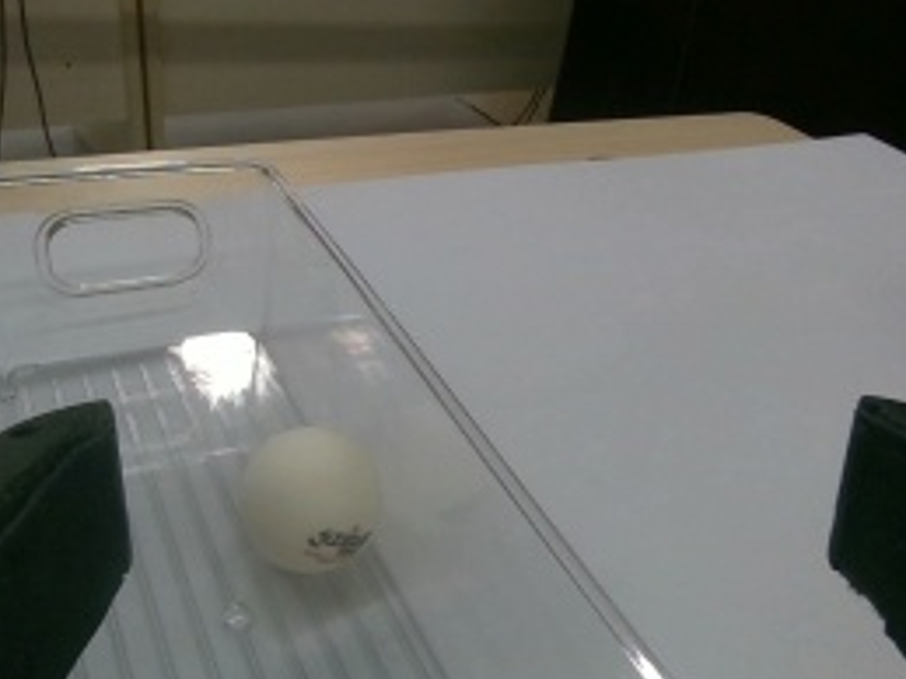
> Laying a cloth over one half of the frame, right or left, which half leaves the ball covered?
left
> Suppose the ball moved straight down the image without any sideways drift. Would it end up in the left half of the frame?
yes
